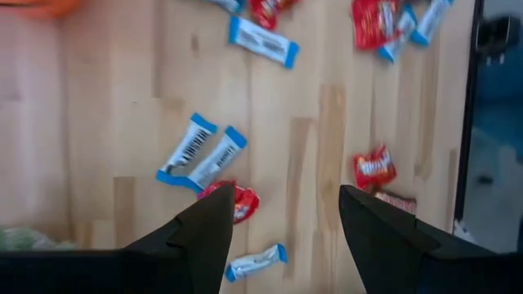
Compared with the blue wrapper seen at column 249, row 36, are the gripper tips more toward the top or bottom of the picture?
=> bottom
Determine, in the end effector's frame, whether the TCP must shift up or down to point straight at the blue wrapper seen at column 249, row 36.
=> up
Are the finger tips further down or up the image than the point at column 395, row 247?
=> up
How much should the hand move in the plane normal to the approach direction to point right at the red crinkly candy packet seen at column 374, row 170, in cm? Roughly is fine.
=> 15 centimetres to the right, then 10 centimetres down
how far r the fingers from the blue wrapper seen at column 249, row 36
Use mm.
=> 269 millimetres
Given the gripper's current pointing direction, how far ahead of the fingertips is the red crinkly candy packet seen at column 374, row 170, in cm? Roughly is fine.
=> 25 centimetres
